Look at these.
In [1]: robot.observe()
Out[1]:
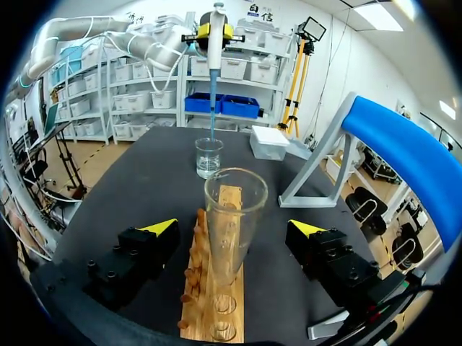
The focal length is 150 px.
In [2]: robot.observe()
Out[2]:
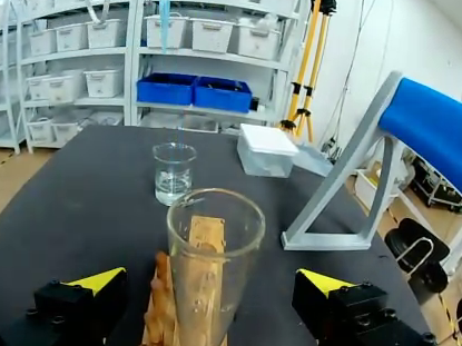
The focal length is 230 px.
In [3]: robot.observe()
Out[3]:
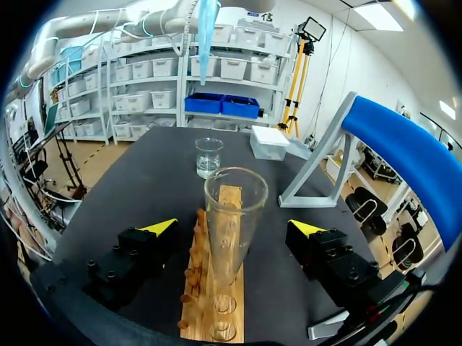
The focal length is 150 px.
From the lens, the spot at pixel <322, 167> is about 6.9 feet away.
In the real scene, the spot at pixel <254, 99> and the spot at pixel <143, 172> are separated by 6.5 feet, point to point.
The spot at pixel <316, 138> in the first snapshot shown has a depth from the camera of 7.9 feet.
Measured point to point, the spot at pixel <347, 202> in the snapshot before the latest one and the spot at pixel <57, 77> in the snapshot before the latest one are 6.5 feet apart.
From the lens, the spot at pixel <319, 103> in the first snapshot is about 6.6 feet away.
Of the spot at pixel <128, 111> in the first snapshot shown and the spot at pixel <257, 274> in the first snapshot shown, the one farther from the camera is the spot at pixel <128, 111> in the first snapshot shown.
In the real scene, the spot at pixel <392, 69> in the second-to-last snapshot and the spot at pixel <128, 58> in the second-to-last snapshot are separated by 9.0 feet, point to point.
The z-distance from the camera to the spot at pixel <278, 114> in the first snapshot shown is 5.5 feet.
